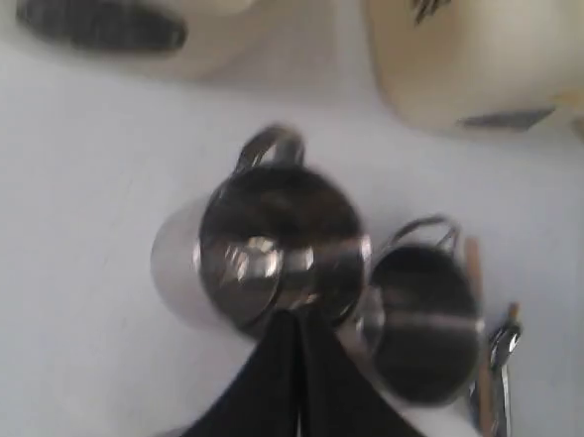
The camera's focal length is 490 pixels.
1. Approach-axis distance from fingertips to the circle-marked cream bin seen at (x=175, y=39), please.
Options: 14.2 cm | 20.1 cm
14.2 cm
2. In camera terms, does the TCP go up or down to point at the circle-marked cream bin seen at (x=175, y=39)?
Options: up | down
up
3. State whether the circle-marked cream bin seen at (x=175, y=39) appears left or right of the gripper.
Options: left | right
left
